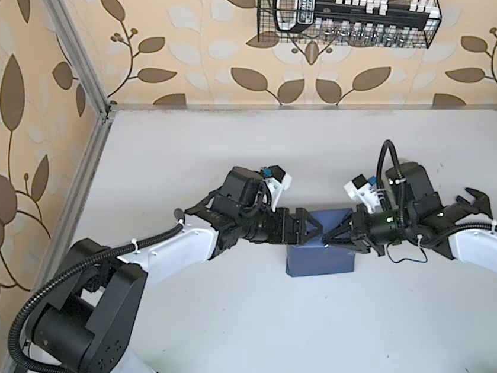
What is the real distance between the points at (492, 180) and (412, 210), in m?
0.485
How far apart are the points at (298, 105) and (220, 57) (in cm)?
26.9
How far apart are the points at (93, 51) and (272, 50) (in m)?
0.462
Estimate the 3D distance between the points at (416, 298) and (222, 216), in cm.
46.8
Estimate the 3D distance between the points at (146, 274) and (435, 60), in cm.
93.2
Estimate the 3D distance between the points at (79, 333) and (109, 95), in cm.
91.6
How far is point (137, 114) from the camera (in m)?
1.228
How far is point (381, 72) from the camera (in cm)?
117.3
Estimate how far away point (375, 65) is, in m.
1.167
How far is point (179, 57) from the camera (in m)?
1.137
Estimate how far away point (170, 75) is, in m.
1.191
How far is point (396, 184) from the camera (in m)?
0.700
